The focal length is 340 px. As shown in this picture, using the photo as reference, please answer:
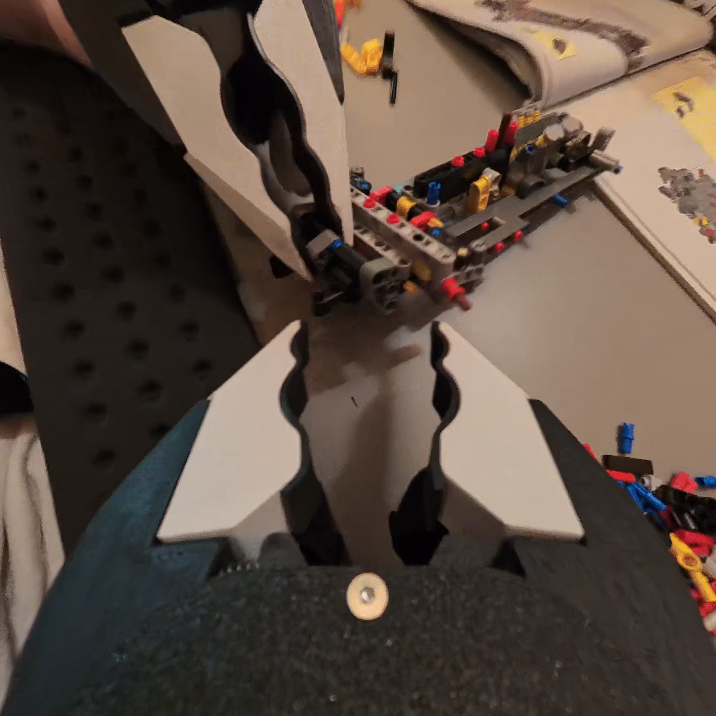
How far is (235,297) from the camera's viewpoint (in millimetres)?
188

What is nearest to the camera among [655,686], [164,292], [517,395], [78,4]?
[655,686]

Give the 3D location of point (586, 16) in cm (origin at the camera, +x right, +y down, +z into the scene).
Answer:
(19.1, -28.3, 27.6)

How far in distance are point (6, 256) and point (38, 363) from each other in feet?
0.211

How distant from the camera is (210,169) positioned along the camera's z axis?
13.2cm

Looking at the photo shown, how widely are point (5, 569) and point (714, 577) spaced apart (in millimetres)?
310

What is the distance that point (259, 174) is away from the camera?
13.6 cm

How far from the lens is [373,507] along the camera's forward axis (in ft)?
0.536

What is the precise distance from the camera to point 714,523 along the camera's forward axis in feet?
0.514

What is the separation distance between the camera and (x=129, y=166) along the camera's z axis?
7.94 inches

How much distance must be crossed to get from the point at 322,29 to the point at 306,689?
0.197 m

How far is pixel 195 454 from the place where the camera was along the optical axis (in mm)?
78

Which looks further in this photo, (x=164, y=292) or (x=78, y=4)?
(x=164, y=292)

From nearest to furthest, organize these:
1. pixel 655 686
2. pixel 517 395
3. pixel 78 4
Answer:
1. pixel 655 686
2. pixel 517 395
3. pixel 78 4

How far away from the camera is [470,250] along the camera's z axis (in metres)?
0.141

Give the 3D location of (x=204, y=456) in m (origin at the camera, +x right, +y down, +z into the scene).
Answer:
(-0.034, 0.022, 0.078)

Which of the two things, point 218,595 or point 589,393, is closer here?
point 218,595

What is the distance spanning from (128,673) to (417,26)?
40.6 cm

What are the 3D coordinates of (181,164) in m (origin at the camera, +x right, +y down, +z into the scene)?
(-0.105, -0.117, 0.213)

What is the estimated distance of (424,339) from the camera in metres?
0.194

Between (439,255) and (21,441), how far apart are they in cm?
20.9

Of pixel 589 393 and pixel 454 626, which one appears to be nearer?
pixel 454 626

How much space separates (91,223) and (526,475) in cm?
23.1
